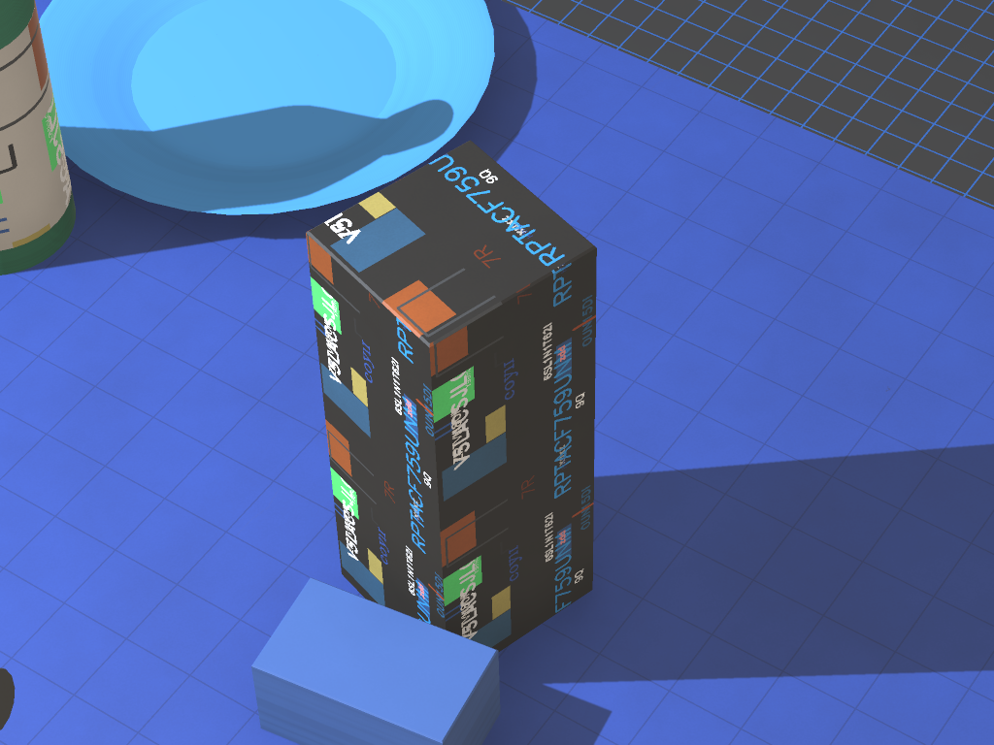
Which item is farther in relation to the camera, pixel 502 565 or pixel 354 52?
pixel 354 52

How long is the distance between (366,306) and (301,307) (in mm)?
254

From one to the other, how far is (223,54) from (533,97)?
0.15 meters

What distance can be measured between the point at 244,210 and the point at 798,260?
0.24 meters

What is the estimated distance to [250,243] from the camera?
1.16 meters

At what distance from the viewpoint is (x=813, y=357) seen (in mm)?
1110

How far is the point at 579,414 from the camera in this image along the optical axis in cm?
94.5

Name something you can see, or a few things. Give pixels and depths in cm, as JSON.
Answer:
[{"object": "plate", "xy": [261, 94], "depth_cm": 122.0}, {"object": "block", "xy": [372, 676], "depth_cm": 95.5}]

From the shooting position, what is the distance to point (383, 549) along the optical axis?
0.98 meters

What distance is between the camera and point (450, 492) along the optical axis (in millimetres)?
920

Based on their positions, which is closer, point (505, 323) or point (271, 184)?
point (505, 323)

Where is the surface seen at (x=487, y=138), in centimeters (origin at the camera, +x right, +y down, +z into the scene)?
(-0.4, -10.7, 120.3)

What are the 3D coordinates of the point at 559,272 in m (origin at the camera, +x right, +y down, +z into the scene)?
(0.021, -0.034, 0.882)

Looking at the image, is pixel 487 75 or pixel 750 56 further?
pixel 750 56

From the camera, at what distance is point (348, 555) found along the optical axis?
3.346 ft

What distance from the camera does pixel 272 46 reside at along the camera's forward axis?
124.2 centimetres

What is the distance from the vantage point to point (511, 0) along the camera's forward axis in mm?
2195

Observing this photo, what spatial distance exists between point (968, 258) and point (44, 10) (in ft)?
1.50
